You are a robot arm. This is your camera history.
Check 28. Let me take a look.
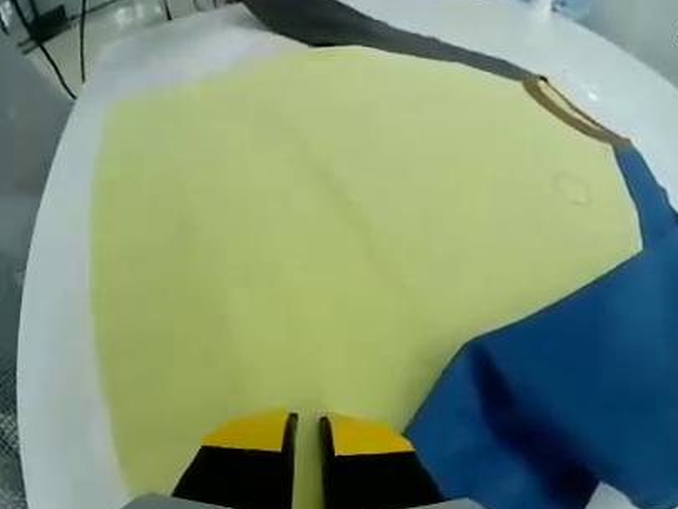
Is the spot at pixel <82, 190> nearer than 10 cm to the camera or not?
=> No
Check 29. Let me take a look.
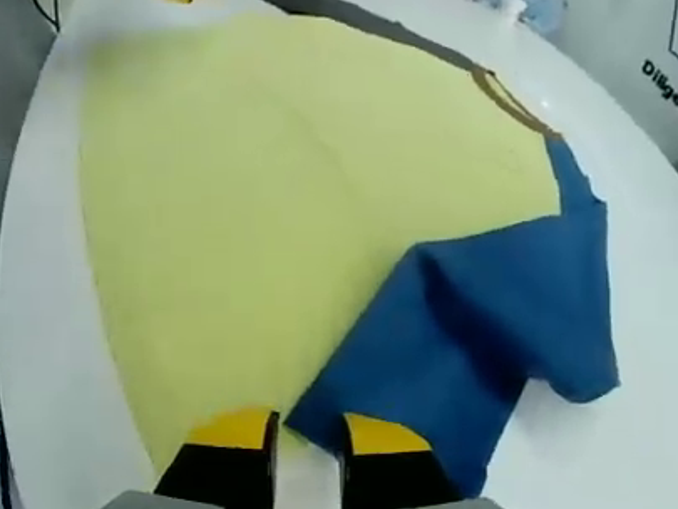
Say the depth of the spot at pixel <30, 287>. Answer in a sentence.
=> The camera is 12.1 cm from the spot at pixel <30, 287>.
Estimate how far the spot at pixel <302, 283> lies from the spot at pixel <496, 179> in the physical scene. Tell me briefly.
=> 17.2 cm or so.
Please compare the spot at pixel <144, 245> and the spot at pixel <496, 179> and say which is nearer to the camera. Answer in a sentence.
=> The spot at pixel <144, 245> is closest.
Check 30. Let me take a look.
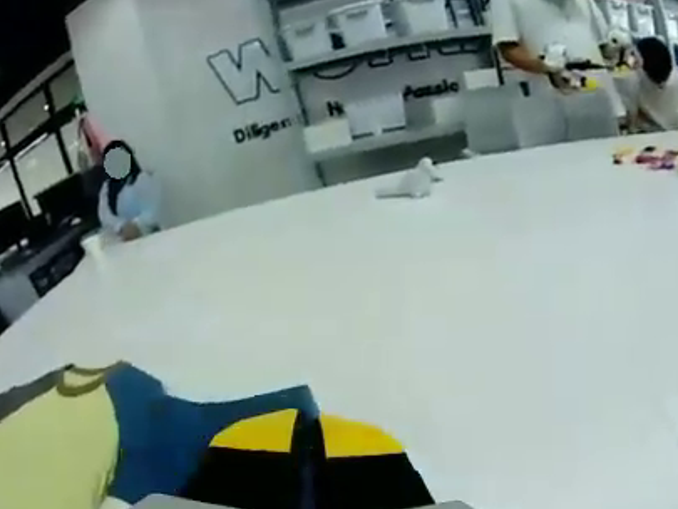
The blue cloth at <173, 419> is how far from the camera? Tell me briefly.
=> Looks like 30.1 cm.
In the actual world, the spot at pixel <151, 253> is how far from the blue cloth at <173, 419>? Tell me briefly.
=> Roughly 71.4 cm.
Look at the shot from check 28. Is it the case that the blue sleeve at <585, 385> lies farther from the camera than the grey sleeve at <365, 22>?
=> No
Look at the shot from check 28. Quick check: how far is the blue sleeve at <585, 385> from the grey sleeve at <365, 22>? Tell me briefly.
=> About 44.0 cm, straight-line.
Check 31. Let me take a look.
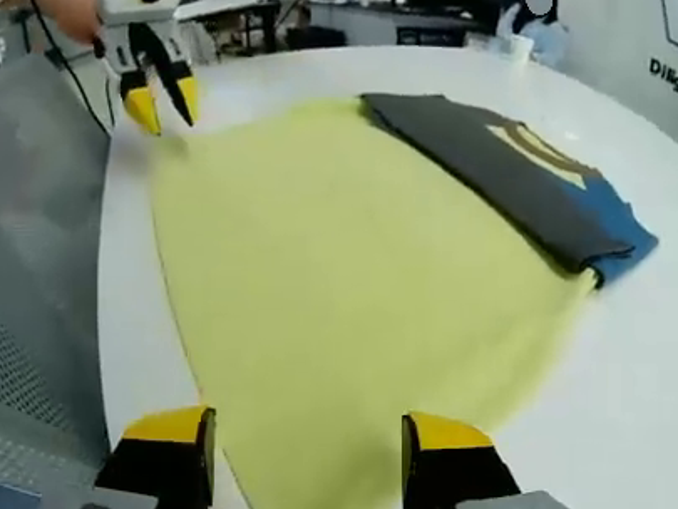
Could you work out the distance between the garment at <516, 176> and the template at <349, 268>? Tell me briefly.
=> Somewhere around 20.0 cm.
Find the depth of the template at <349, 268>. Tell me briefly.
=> Estimated at 21.2 cm.
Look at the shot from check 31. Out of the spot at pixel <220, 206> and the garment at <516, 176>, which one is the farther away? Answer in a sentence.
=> I think the garment at <516, 176>.
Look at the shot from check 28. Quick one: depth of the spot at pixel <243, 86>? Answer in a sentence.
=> It's roughly 28.7 cm from the lens.
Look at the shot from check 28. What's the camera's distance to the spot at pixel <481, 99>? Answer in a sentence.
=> It's 26.8 cm away.
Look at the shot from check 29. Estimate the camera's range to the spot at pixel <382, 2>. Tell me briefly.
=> About 48.3 cm.
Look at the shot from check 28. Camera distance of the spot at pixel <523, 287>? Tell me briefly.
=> 16.0 cm.
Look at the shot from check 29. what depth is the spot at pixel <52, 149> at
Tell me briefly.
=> About 16.7 cm.
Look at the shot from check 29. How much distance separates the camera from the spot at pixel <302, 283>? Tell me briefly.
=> Somewhere near 16.1 cm.
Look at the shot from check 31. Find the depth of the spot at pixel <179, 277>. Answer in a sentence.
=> I'd say 20.1 cm.
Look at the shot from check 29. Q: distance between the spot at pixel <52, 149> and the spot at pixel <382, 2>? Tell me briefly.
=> approx 54.2 cm
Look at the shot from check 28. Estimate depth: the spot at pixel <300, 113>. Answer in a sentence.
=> It's 25.3 cm away.
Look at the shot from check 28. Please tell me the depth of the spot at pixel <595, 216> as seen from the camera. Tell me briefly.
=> 18.6 cm from the camera.
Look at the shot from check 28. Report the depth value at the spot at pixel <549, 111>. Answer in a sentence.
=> It's about 26.7 cm away.
